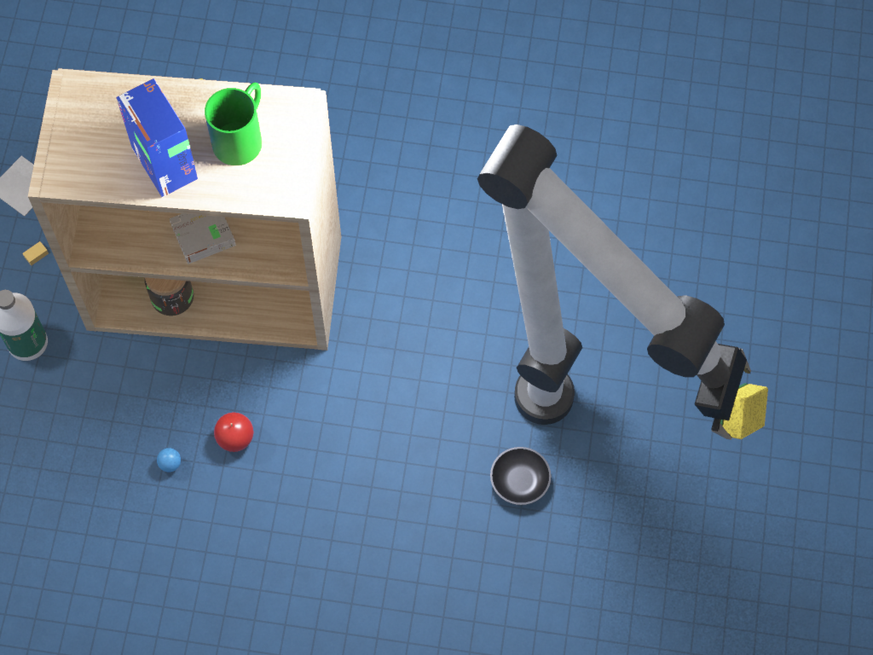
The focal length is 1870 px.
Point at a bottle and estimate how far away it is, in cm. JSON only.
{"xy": [20, 327], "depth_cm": 309.7}
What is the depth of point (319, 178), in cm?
285.6
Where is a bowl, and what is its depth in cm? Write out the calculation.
Position in the image: (520, 475)
Endpoints: (490, 475), (550, 475)
Size in the image = 550 - 490 = 60 px
Physical size ≈ 9.9 cm
Distance from the camera = focal length × physical size / size in the image = 1870 × 9.9 / 60 = 308.6 cm
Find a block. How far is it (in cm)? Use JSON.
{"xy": [35, 253], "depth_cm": 327.8}
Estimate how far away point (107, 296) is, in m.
3.245
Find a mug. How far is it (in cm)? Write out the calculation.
Position in the image: (234, 124)
Endpoints: (232, 88), (234, 165)
Size in the image = √((234 - 232)² + (165 - 88)²) = 77 px
Physical size ≈ 11.4 cm
Distance from the camera = focal length × physical size / size in the image = 1870 × 11.4 / 77 = 276.9 cm
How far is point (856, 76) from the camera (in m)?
3.435
